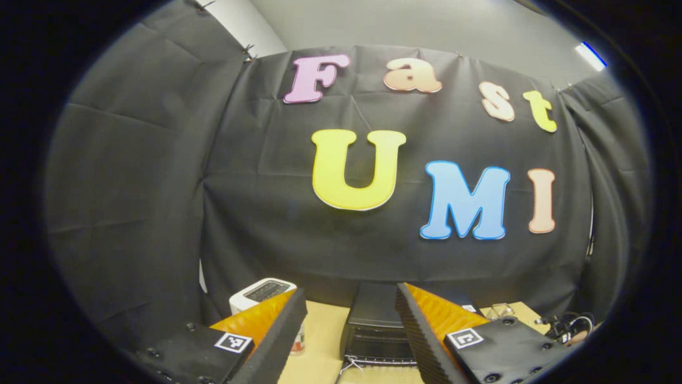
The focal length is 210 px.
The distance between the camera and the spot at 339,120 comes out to 30 in.
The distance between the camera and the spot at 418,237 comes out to 26 in.
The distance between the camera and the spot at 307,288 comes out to 29 in.
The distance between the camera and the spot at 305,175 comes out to 30 in.
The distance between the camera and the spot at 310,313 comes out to 25 in.
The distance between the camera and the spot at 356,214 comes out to 28 in.
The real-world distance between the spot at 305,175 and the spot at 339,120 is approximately 11 in.
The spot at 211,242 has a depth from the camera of 30 in.
